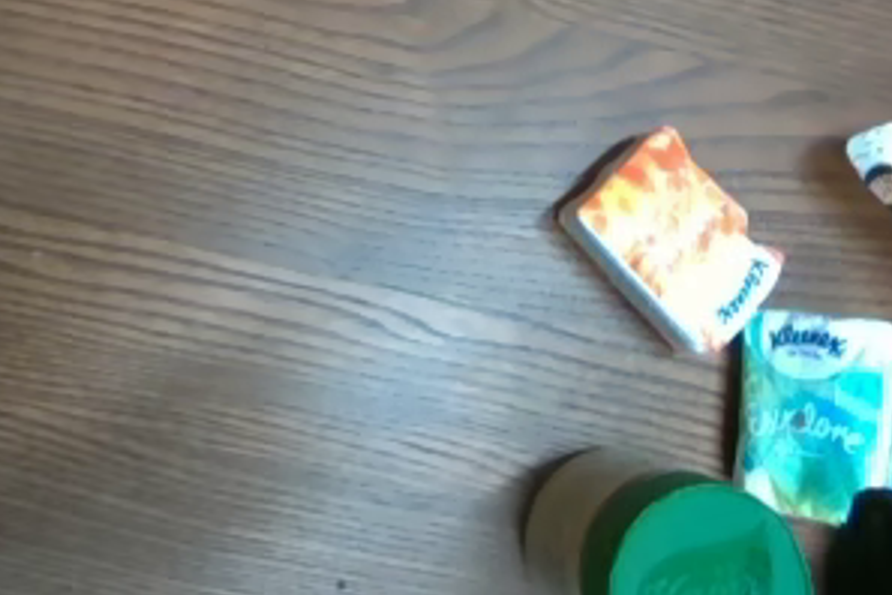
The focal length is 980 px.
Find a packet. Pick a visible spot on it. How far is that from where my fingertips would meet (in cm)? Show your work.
Where the fingertips would meet: pixel (354, 528), depth ≈ 9.5 cm
Packet: pixel (824, 365), depth ≈ 35.7 cm
Ahead = object depth - fingertip depth = 35.7 - 9.5 = 26.2 cm
Right of the fingertips ≈ 17.0 cm
Down from the fingertips ≈ 3.3 cm
Straight-line distance = sqrt(ahead^2 + right^2 + down^2) = sqrt(26.2^2 + 17.0^2 + 3.3^2) = 31.4 cm
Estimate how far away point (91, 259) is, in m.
0.366
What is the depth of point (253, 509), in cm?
36.0
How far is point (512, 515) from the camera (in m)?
0.372
